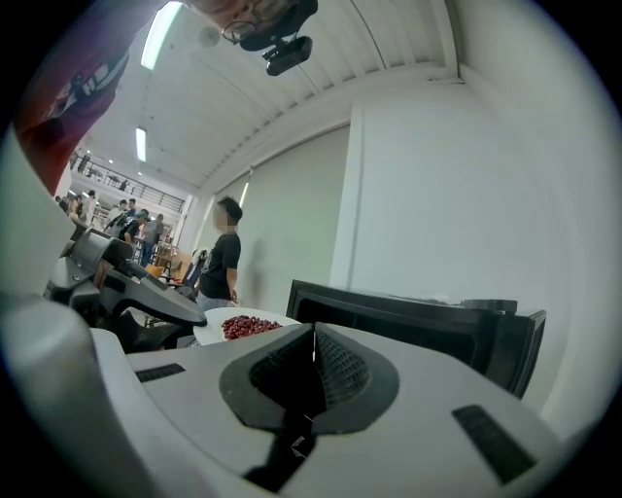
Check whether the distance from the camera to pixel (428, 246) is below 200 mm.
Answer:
no
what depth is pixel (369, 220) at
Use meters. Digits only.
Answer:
0.635
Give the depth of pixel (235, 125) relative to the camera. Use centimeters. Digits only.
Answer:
185.3
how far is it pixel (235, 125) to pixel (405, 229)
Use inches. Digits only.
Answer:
113.2
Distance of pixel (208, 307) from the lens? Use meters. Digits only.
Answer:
0.991
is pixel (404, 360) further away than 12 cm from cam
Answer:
no
